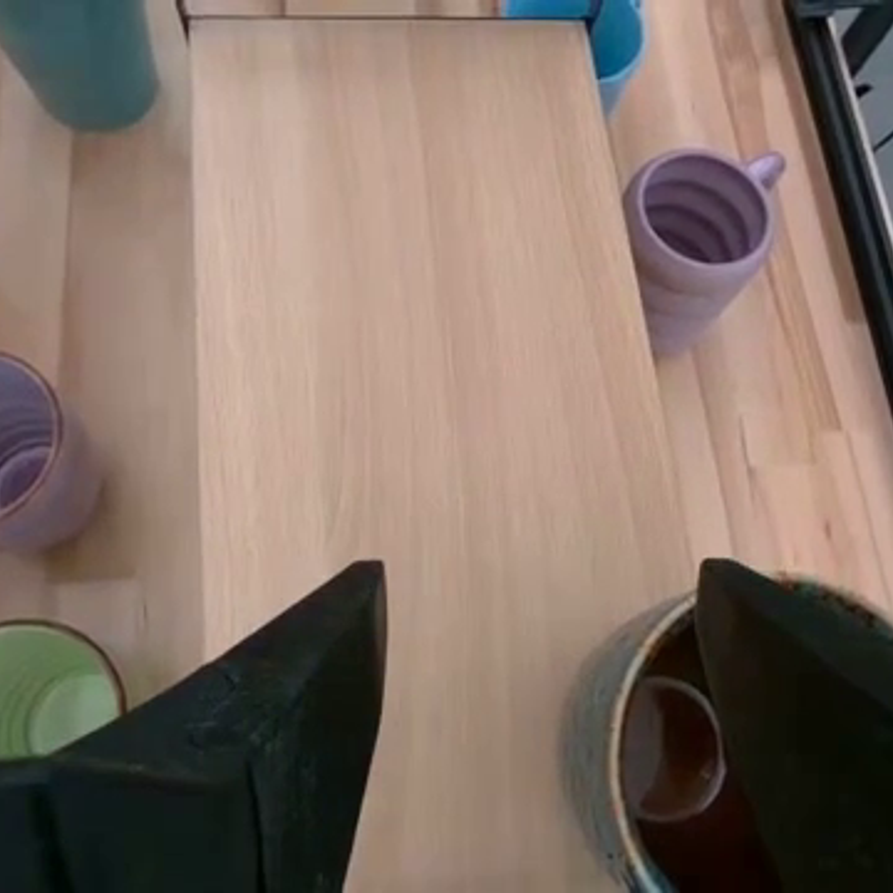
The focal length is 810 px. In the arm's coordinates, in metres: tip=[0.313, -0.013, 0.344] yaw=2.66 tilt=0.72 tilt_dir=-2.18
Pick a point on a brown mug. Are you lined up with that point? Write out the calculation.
Brown mug: at (683, 760)
Spot straight below the gripper: (438, 692)
Error right in the image ≈ 0.094 m
Error up in the image ≈ -0.024 m
Image right, in the arm's axes = (cos(yaw), sin(yaw)) = (cos(2.66), sin(2.66)) = (-0.886, 0.463)
Image up, in the arm's axes = (-sin(yaw), cos(yaw)) = (-0.463, -0.886)
Move = error right × image right + error up × image up = 0.094 × (-0.886, 0.463) + (-0.024) × (-0.463, -0.886) = (-0.072, 0.065) m
Goal = tip + move = (0.313, -0.013) + (-0.072, 0.065) = (0.241, 0.052) m
Distance to move = √((-0.072)² + 0.065²) = 0.097 m
Lined up (within 0.02 m)? 0.097 ≥ 0.02, so no
